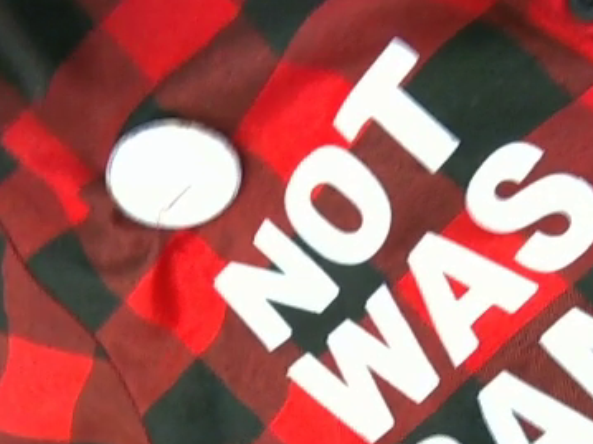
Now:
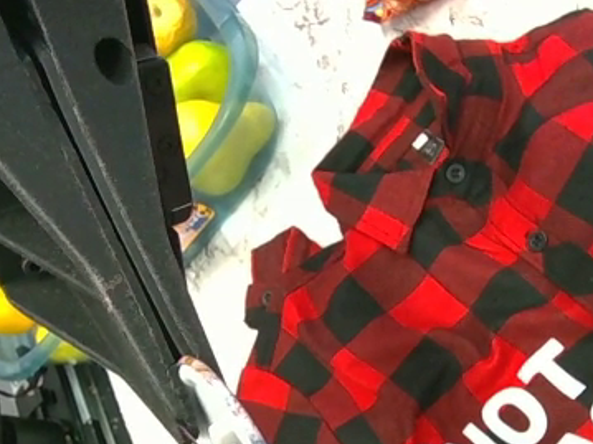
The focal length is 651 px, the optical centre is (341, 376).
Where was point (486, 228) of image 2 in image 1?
out of view
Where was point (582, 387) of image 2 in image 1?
[452, 144]
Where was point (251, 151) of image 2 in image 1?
out of view
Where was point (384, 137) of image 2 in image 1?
out of view
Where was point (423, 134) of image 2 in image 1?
out of view
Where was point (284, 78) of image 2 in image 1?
out of view
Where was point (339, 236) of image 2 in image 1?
out of view
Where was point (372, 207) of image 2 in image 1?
out of view
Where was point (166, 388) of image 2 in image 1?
out of view
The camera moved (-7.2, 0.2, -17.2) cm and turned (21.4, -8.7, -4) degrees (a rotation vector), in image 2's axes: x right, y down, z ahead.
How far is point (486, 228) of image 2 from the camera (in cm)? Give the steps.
In image 1: out of view, so can't triangulate
Estimated depth ~ 41.0 cm
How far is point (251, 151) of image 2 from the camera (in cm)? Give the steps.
In image 1: out of view, so can't triangulate
Estimated depth ~ 52.1 cm
